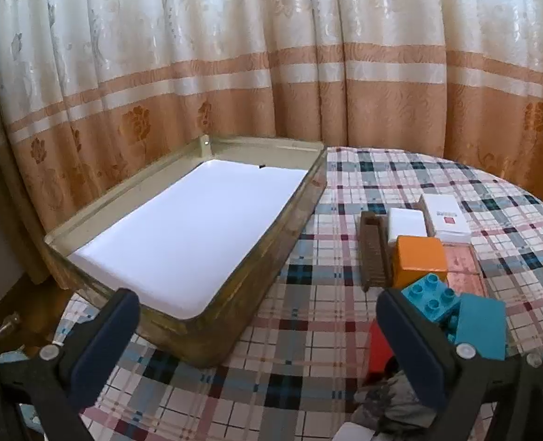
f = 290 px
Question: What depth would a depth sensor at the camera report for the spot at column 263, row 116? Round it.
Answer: Its depth is about 50 cm.

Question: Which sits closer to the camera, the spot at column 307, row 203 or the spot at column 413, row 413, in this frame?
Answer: I'd say the spot at column 413, row 413.

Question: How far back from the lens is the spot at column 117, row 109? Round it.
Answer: The spot at column 117, row 109 sits about 52 cm away.

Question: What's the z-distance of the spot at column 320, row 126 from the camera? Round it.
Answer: 50 cm or so.

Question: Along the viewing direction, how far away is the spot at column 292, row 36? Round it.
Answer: Looks like 42 cm.

